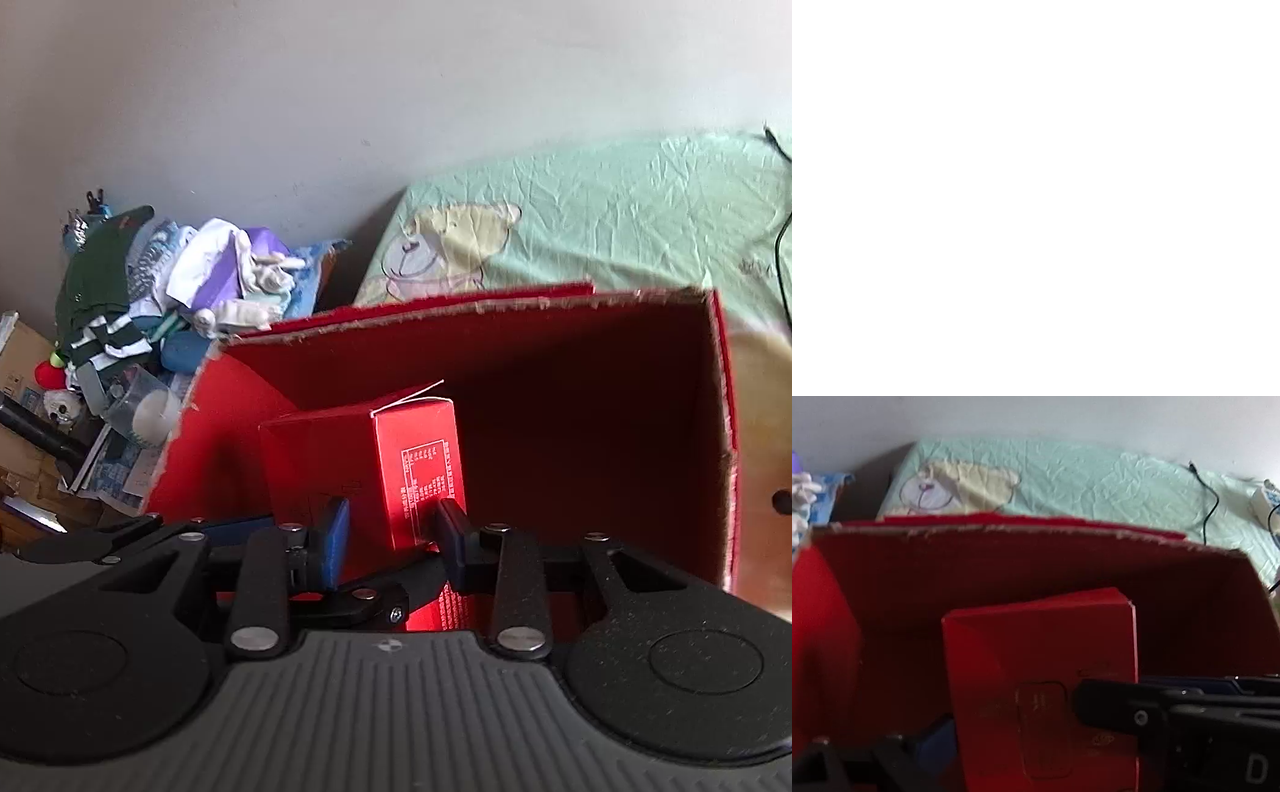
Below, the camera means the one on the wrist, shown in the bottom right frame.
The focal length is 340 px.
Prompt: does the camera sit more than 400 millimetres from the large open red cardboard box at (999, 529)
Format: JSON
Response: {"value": false}

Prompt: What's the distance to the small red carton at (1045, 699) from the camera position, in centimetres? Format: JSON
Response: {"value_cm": 12.9}

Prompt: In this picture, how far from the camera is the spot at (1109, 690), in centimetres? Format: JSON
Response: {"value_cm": 10.9}

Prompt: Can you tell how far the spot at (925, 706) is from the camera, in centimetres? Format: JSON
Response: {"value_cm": 24.7}

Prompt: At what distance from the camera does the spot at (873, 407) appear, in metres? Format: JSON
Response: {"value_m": 0.444}

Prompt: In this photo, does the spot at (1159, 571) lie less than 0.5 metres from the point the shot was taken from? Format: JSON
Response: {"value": true}

